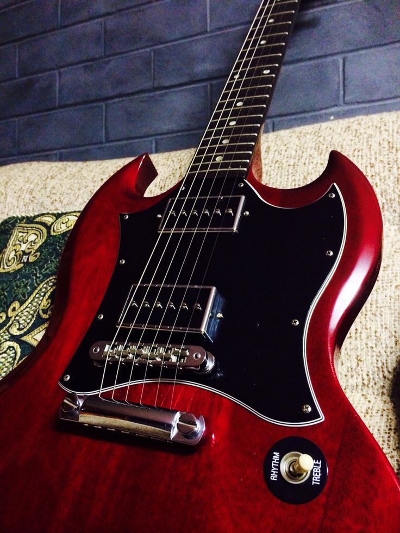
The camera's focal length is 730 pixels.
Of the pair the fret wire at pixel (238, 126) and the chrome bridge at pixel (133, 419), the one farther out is the fret wire.
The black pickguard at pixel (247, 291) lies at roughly 60 centimeters from the camera.
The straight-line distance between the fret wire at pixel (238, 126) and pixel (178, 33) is 43 centimeters.
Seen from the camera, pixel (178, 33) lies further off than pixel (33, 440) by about 59 centimeters.
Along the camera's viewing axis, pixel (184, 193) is 72 centimeters out.
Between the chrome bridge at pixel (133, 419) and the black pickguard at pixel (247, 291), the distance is 14 centimeters.
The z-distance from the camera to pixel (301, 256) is 61 centimeters.
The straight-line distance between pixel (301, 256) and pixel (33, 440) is 26 centimeters.
